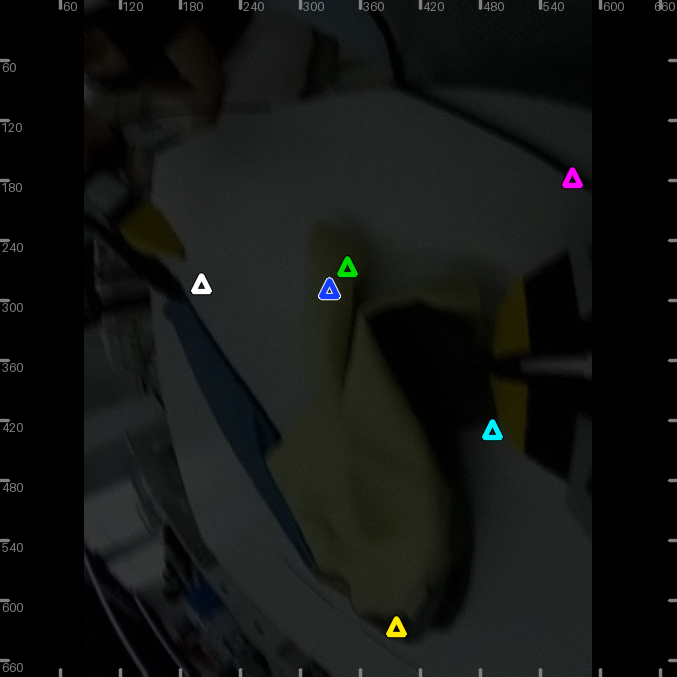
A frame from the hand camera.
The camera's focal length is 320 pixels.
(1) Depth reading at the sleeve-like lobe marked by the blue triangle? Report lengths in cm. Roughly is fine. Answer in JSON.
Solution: {"value_cm": 18}
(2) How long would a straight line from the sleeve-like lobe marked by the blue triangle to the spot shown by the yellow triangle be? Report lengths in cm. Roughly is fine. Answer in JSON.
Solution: {"value_cm": 35}
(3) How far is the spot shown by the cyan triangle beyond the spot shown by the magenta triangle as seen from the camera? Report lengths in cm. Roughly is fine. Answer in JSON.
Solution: {"value_cm": 5}
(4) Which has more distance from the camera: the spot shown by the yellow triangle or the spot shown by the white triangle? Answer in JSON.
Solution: {"value": "spot shown by the white triangle"}
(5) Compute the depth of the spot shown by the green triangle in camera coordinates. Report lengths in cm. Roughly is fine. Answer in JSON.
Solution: {"value_cm": 18}
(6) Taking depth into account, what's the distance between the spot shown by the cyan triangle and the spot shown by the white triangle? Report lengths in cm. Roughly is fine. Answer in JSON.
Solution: {"value_cm": 34}
